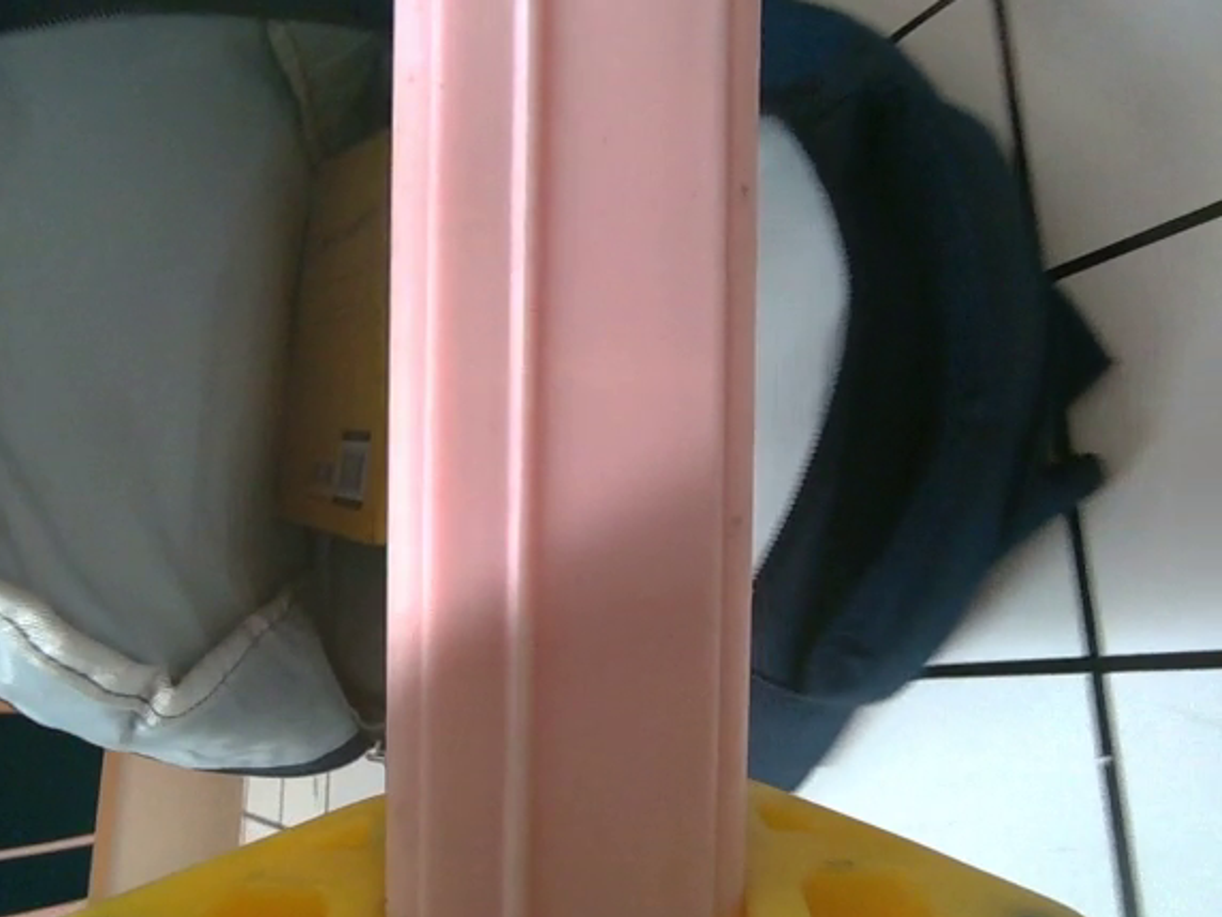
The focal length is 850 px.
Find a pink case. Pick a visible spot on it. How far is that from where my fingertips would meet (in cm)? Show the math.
Where the fingertips would meet: pixel (556, 833), depth ≈ 9.3 cm
Pink case: pixel (571, 428), depth ≈ 6.3 cm
Ahead = object depth − fingertip depth = 6.3 − 9.3 = -3.0 cm
Right of the fingertips ≈ 0.0 cm
Down from the fingertips ≈ -4.1 cm
Distance = √(ahead² + right² + down²) = √((-3.0)² + 0.0² + (-4.1)²) = 5.1 cm
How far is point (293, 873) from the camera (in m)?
0.071
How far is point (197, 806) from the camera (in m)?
0.755
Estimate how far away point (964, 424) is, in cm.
20.7
